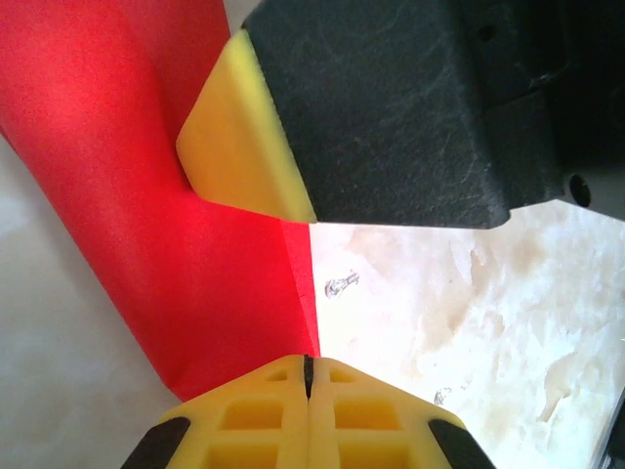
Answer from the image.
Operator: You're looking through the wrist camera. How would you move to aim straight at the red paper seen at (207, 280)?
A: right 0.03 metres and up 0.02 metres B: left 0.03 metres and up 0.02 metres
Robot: B
